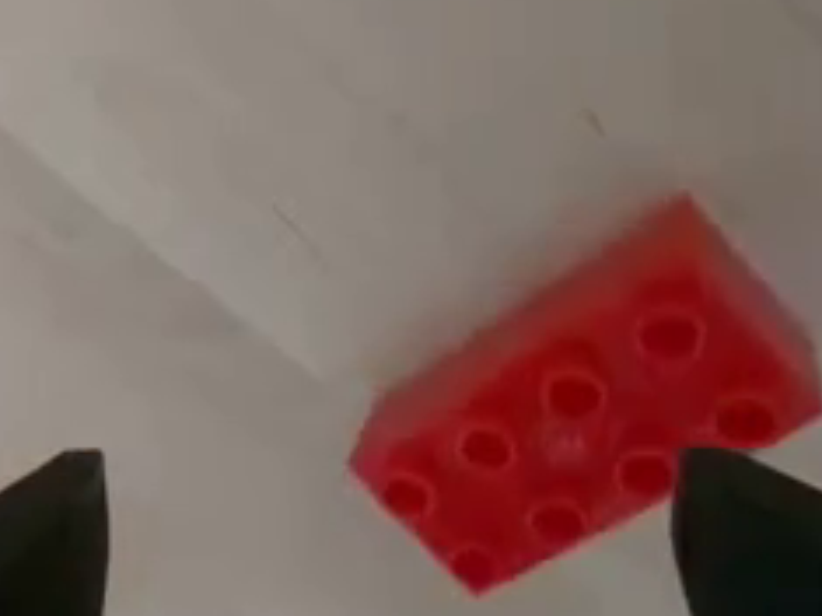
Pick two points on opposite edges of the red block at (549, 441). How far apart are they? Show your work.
Real size ≈ 6.0 cm
Endpoints: (415, 534), (767, 292)
Size in pixels = √((767 - 415)² + (534 - 292)²) = 427 px
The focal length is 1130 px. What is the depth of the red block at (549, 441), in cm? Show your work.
Distance from the camera = focal length · real size / size in pixels = 1130 · 6.0 / 427 = 15.9 cm
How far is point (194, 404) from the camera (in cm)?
20.4
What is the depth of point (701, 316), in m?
0.142
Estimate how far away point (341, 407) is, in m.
0.194
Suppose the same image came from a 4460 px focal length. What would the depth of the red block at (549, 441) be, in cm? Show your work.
Distance from the camera = focal length · real size / size in pixels = 4460 · 6.0 / 427 = 62.7 cm
